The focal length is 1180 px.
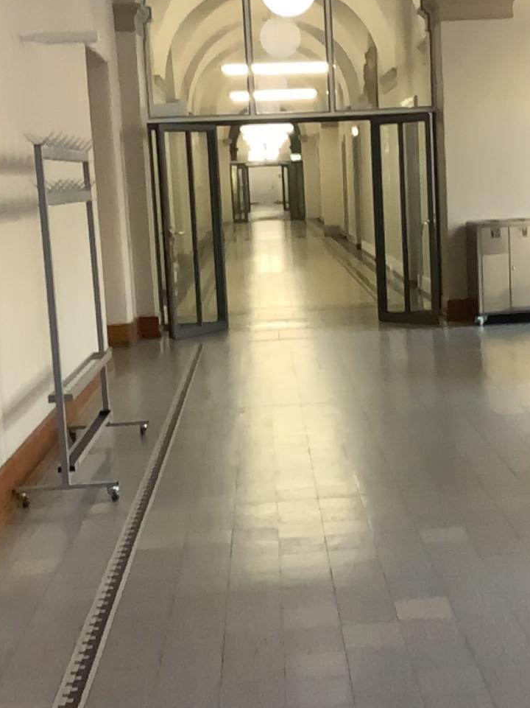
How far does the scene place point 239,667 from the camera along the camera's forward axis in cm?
372

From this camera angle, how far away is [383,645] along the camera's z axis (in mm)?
3805

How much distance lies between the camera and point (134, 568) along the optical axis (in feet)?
15.4

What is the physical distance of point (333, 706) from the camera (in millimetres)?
3412
